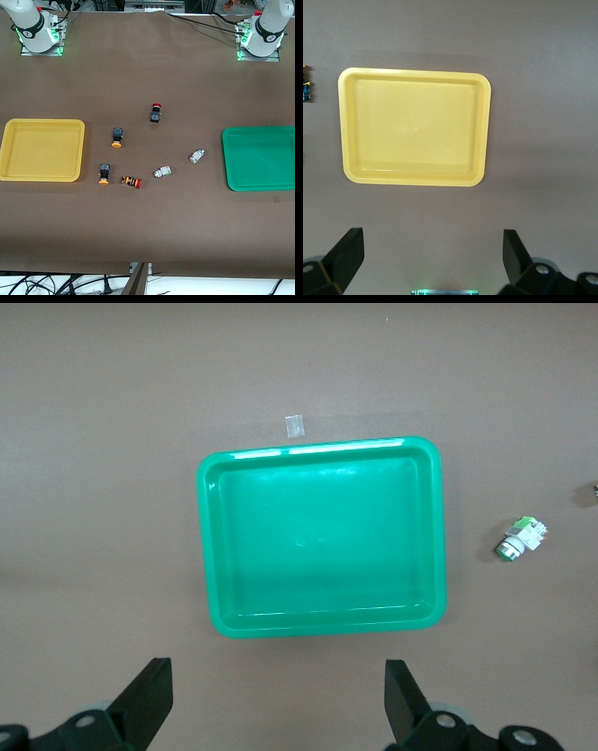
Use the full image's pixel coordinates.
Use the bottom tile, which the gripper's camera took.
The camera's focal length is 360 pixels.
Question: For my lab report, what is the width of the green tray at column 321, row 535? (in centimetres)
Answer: 33.0 cm.

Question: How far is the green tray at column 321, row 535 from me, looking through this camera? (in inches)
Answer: 20.6 in.

